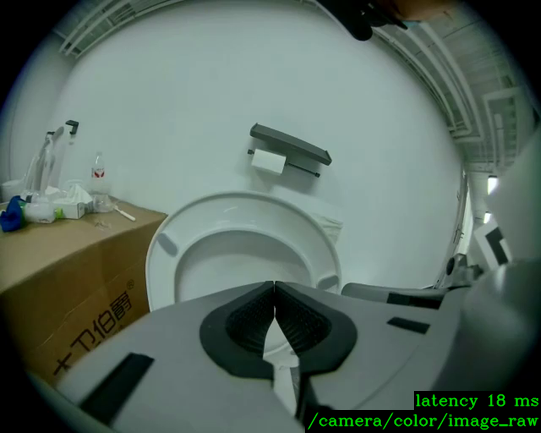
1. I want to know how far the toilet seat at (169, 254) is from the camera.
7.3 in
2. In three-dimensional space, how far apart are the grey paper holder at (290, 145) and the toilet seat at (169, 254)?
16.3 in
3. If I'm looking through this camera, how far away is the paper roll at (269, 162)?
15.3 in
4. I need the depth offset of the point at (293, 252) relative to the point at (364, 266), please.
-15.8 in
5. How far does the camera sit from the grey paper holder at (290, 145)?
14.4 in
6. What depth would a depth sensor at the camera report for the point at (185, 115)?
14.6 in
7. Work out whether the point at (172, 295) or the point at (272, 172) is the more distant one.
the point at (272, 172)
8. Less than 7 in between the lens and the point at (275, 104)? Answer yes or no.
no
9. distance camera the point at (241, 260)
7.9 in
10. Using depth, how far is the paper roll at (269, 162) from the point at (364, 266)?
29.1 in
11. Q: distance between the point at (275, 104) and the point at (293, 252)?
21.1 in
